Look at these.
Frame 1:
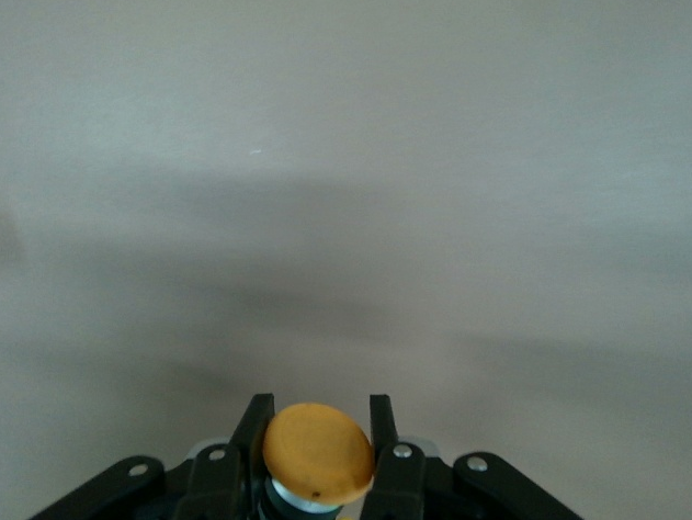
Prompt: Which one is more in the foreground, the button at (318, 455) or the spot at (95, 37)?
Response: the button at (318, 455)

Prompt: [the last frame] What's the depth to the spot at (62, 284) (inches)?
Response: approximately 13.4 in

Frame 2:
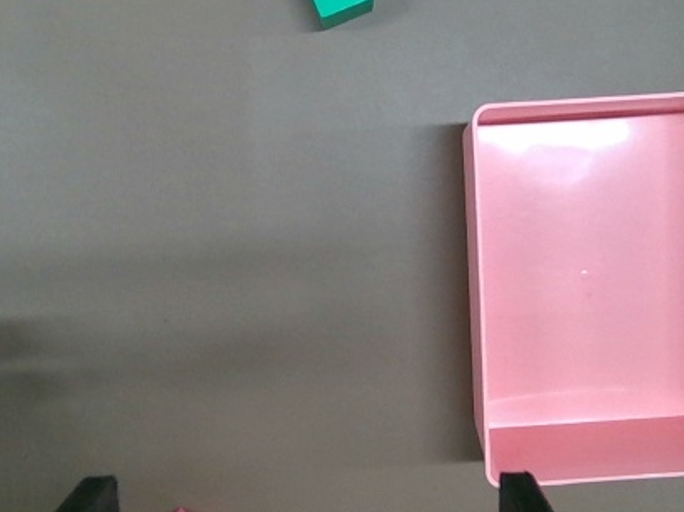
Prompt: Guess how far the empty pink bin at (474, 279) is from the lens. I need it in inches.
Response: approximately 23.0 in

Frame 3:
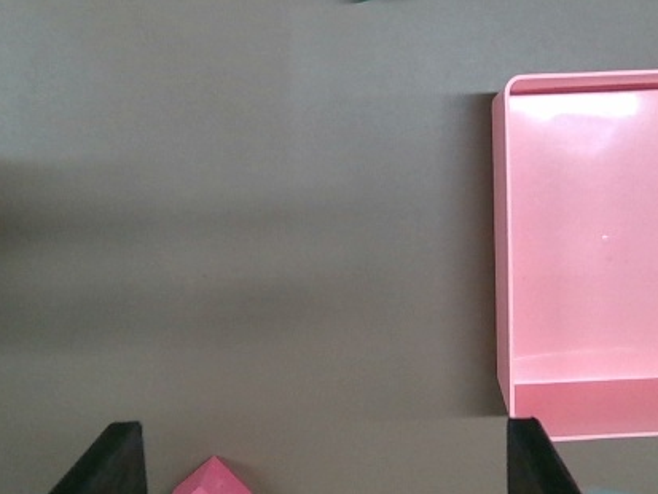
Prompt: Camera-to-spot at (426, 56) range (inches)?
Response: approximately 23.1 in

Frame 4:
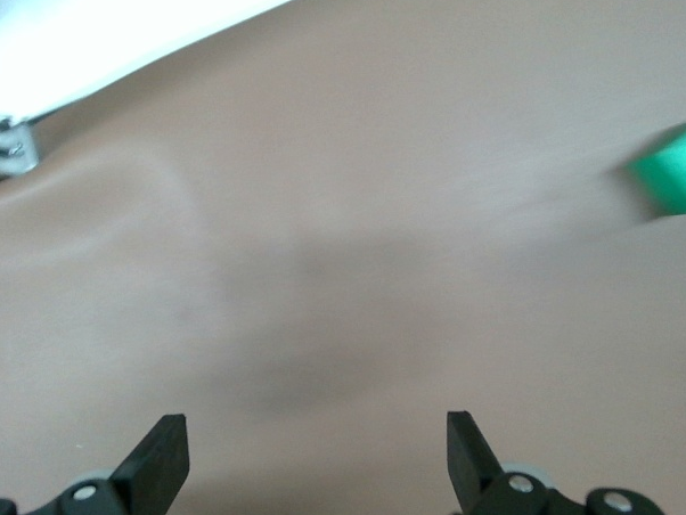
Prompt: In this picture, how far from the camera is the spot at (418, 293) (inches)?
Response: approximately 13.9 in

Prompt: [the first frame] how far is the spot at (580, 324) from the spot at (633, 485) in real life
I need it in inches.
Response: approximately 4.7 in

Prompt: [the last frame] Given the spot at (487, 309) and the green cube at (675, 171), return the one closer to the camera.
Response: the green cube at (675, 171)

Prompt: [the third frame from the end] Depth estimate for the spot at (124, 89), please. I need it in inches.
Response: approximately 23.8 in

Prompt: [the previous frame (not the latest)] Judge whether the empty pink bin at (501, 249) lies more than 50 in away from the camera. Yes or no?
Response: no

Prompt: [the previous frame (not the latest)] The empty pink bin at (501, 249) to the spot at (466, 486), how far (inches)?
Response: approximately 10.7 in

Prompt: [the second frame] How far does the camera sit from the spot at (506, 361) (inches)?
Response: approximately 24.9 in

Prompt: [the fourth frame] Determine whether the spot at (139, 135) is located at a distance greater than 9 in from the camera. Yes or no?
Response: yes

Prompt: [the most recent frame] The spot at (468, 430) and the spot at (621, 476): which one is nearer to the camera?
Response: the spot at (468, 430)

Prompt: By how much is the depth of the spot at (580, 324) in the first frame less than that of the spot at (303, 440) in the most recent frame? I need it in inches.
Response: 4.2 in

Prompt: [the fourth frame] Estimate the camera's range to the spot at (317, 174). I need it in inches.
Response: approximately 14.2 in

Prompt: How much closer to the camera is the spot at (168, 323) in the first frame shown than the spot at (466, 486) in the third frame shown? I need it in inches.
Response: 13.5 in

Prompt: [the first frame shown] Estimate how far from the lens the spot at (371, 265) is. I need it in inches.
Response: approximately 11.6 in

